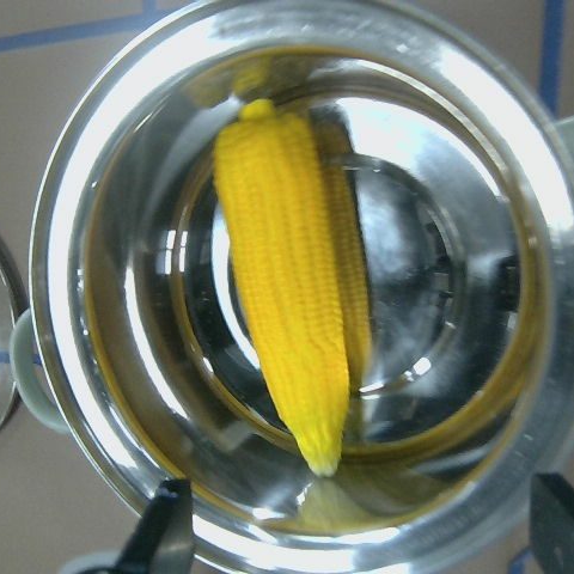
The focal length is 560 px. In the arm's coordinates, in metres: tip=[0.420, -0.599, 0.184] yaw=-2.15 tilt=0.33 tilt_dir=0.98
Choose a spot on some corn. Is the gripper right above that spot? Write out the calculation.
Corn: at (288, 208)
Where the gripper would land: (432, 366)
Gap right in the picture ≈ -0.060 m
Gap up in the picture ≈ 0.086 m
Picture right, in the arm's axes = (cos(yaw), sin(yaw)) = (cos(-2.15), sin(-2.15)) = (-0.547, -0.837)
Picture up, in the arm's axes = (-sin(yaw), cos(yaw)) = (0.837, -0.547)
Move = gap right × picture right + gap up × picture up = -0.060 × (-0.547, -0.837) + 0.086 × (0.837, -0.547) = (0.105, 0.003) m
Target = tip + move = (0.420, -0.599) + (0.105, 0.003) = (0.525, -0.596) m
Distance to move = √(0.105² + 0.003²) = 0.105 m
Lined up (within 0.02 m)? 0.105 ≥ 0.02, so no
